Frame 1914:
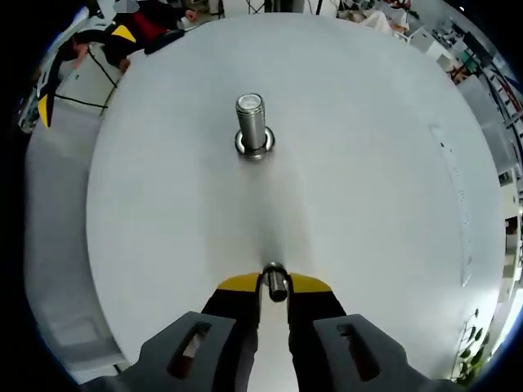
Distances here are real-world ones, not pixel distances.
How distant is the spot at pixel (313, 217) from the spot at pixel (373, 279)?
90 mm

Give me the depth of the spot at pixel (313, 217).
148 mm

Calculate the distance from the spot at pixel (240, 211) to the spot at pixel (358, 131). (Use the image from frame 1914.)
156 mm

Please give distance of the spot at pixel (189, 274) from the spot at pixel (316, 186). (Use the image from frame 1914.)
141 mm

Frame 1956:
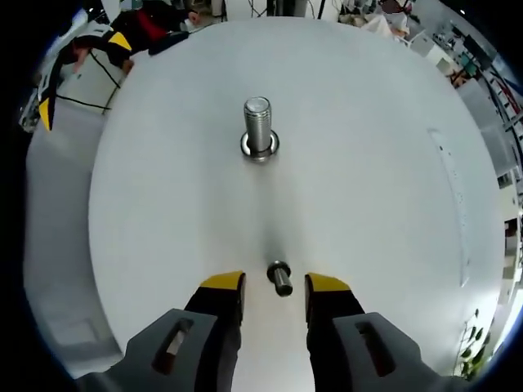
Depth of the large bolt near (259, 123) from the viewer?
110 mm

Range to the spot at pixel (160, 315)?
129 mm

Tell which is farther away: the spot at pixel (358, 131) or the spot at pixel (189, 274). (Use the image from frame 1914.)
the spot at pixel (358, 131)

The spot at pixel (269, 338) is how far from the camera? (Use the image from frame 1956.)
127 mm

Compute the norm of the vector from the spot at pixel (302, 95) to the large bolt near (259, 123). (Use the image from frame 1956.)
120 mm

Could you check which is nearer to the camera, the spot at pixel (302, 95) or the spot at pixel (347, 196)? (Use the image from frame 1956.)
the spot at pixel (347, 196)

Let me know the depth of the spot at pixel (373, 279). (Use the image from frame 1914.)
134 mm

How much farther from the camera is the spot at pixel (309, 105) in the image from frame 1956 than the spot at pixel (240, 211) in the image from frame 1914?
33 mm

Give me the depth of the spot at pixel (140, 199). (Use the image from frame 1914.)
152 mm

